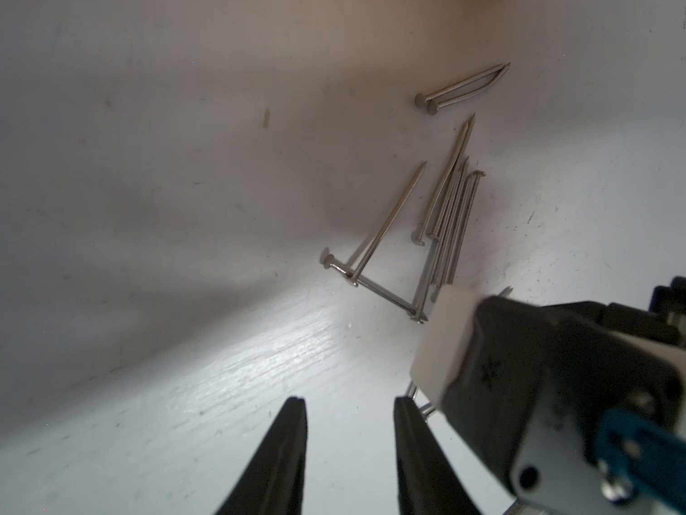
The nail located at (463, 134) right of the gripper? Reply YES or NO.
YES
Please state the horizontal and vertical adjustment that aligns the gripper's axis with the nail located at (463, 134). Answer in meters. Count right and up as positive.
0.063, 0.058
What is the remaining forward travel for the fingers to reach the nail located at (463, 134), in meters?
0.119
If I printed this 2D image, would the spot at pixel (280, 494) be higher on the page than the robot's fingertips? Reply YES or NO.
NO
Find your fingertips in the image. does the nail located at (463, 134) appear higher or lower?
higher
